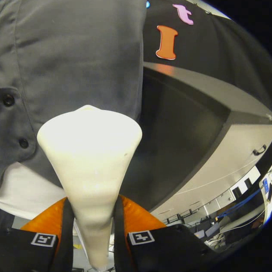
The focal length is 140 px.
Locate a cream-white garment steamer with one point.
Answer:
[89, 162]

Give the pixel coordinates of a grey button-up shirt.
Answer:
(54, 67)

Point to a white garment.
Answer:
(24, 192)

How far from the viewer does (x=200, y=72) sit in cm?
96.7

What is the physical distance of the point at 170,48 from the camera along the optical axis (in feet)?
2.522

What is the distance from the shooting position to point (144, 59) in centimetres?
78.6

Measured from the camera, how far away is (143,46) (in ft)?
2.358

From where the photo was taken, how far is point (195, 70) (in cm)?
94.5

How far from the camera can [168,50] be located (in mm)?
781
